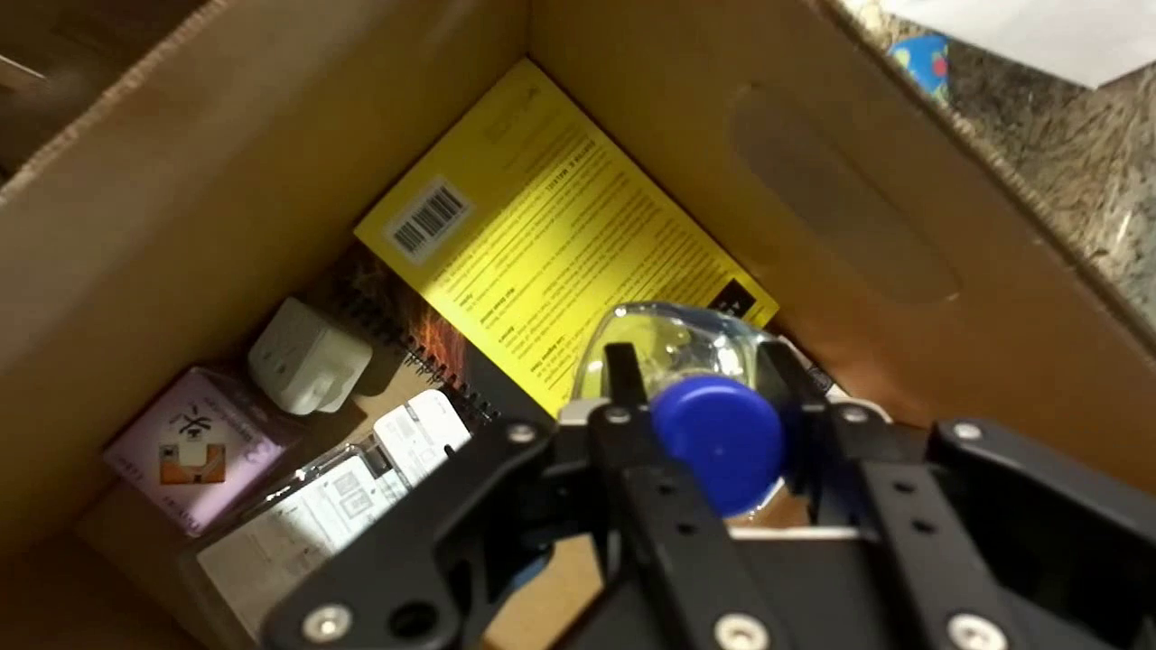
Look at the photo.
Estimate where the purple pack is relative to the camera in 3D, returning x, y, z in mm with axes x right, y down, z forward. (-186, 56, 329)
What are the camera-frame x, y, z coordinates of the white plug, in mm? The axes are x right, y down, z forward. (-142, 15, 342)
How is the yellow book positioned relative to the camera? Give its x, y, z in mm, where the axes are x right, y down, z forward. (-30, -54, 367)
